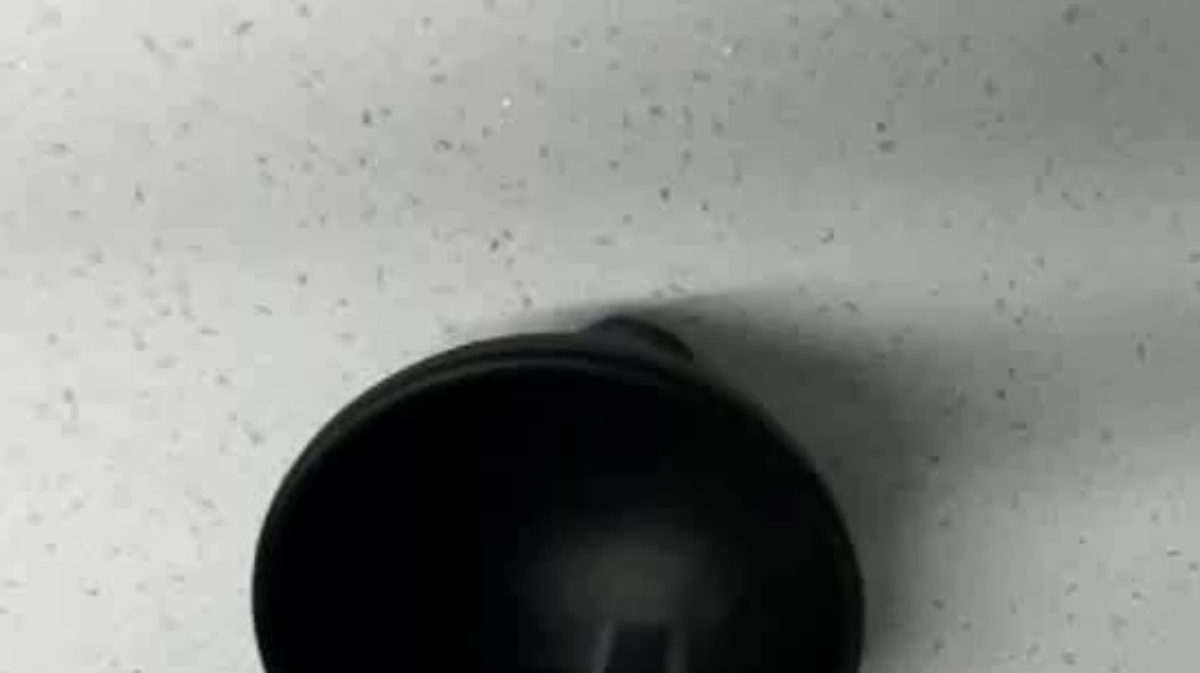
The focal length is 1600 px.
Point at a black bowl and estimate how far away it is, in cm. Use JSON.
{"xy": [549, 489], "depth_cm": 36.8}
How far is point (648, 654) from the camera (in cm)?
15.0
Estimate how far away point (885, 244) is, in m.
0.352
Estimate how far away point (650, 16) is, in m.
0.327
